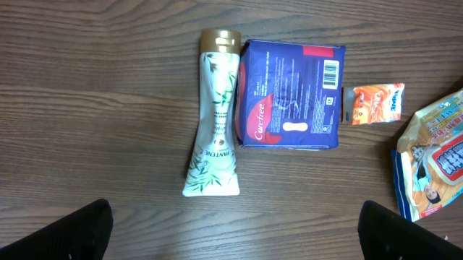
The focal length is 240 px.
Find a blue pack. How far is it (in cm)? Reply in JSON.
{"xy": [288, 100], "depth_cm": 26.8}
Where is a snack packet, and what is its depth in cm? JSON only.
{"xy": [372, 105], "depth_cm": 30.8}
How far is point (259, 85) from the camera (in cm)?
26.4
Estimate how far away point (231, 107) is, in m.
0.278
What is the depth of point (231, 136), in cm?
28.9
